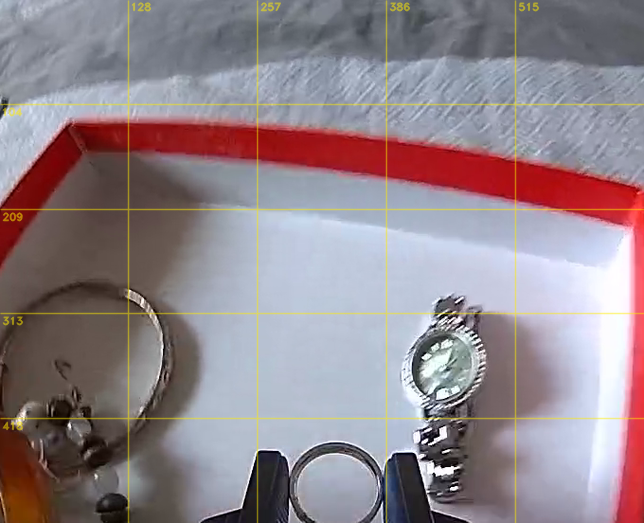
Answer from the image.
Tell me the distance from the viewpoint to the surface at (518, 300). 17.2 centimetres.
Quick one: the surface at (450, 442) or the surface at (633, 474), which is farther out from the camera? The surface at (450, 442).
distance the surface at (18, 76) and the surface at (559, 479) 36.3 centimetres.
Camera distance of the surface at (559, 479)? 13.7 centimetres.
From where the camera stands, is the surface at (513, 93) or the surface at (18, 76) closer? The surface at (513, 93).
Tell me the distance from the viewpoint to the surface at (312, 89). 24.9 centimetres.
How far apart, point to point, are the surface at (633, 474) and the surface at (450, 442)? 5.2 centimetres.
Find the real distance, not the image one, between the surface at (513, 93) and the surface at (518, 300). 10.3 centimetres.
